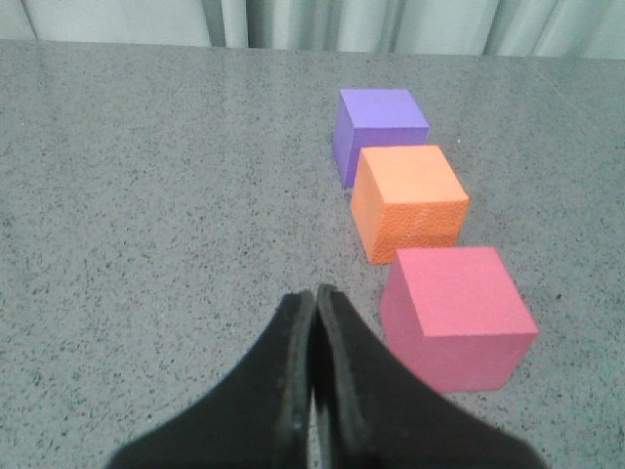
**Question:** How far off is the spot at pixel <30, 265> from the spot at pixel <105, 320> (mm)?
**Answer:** Around 72 millimetres

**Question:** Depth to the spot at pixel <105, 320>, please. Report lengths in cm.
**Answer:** Around 29.1 centimetres

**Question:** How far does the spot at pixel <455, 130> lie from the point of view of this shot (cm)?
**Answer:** Around 48.7 centimetres

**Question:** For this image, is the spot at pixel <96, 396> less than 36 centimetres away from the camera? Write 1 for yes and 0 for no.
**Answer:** 1

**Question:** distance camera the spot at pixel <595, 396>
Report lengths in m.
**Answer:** Around 0.280 metres

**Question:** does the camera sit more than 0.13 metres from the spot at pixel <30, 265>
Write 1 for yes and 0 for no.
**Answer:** 1

